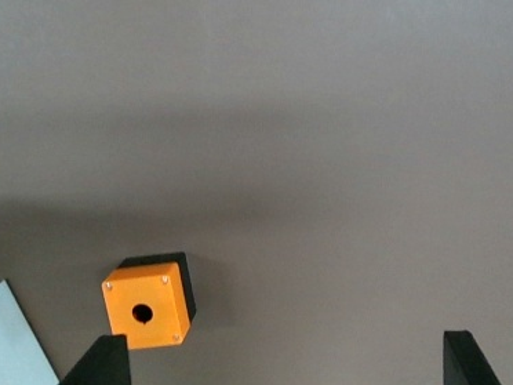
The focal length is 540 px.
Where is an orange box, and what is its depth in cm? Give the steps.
Location: (148, 291)
Edge pixels: (141, 257), (157, 345)
Size in the image = √((157 - 141)² + (345 - 257)²) = 89 px
Actual size ≈ 9.4 cm
Depth = focal length · actual size / size in the image = 540 · 9.4 / 89 = 57.0 cm
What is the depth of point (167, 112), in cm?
57.0
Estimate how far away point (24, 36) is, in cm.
55.6
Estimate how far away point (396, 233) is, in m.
0.592
